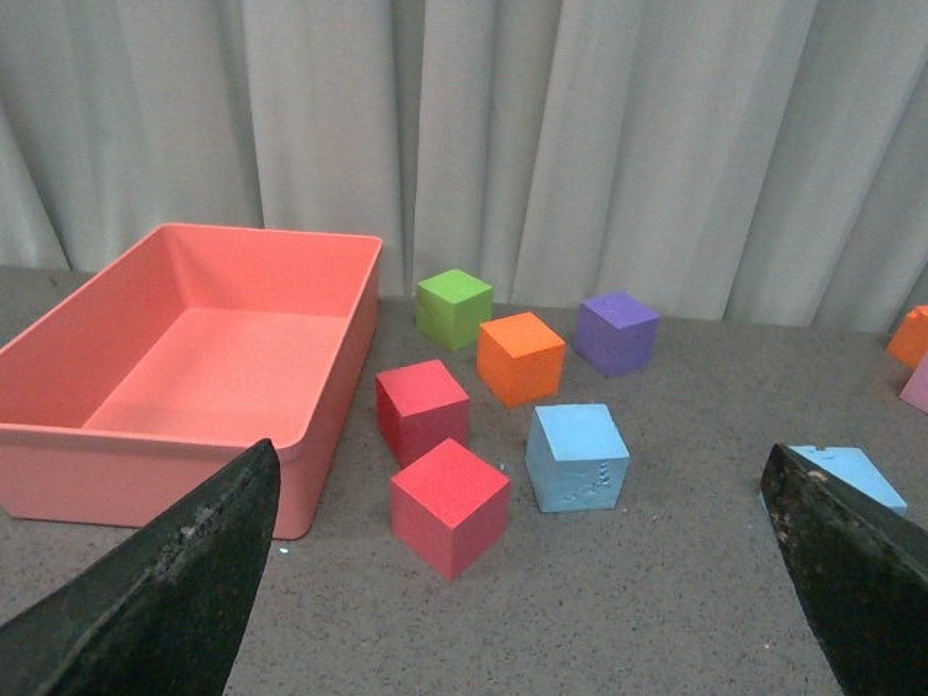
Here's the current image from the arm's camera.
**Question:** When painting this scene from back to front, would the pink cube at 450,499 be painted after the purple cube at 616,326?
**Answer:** yes

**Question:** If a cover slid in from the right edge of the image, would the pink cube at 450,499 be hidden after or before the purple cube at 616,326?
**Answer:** after

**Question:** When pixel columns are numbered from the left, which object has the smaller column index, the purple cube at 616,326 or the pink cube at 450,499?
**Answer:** the pink cube

